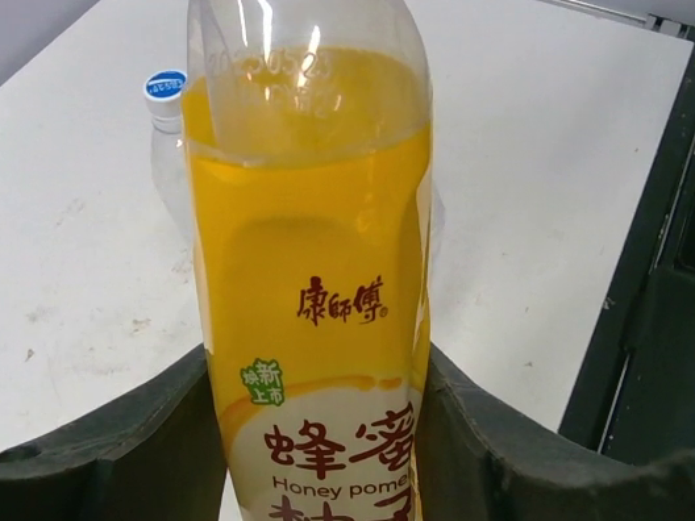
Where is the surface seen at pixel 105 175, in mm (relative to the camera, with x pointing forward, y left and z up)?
(590, 250, 88)

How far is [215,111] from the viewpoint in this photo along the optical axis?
0.09 meters

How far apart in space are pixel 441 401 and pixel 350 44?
0.06 meters

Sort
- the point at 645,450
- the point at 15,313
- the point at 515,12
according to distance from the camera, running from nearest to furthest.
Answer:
the point at 645,450
the point at 15,313
the point at 515,12

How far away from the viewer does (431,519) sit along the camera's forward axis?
0.353ft

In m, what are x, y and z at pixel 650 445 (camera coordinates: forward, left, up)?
(0.422, -0.228, -0.139)

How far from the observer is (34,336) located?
49.3 cm

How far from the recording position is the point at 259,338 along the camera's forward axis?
9.3 cm

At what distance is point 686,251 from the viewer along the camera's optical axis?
0.51m

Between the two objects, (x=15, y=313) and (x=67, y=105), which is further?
(x=67, y=105)

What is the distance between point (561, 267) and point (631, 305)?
6.7 centimetres

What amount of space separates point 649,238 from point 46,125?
2.085 ft

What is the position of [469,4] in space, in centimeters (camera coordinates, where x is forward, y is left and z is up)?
(71.7, -15.1, 31.7)

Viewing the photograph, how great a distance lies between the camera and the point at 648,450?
0.42 metres

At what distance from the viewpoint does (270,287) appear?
89 mm

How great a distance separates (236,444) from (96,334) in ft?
1.42

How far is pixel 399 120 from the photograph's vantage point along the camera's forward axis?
0.09m

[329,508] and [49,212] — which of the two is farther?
[49,212]

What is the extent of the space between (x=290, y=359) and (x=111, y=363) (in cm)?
43.5

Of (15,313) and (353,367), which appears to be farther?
(15,313)

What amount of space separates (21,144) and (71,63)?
130 millimetres

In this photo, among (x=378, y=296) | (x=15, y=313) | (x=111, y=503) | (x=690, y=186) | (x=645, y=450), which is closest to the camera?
(x=111, y=503)

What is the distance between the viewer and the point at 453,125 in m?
0.61
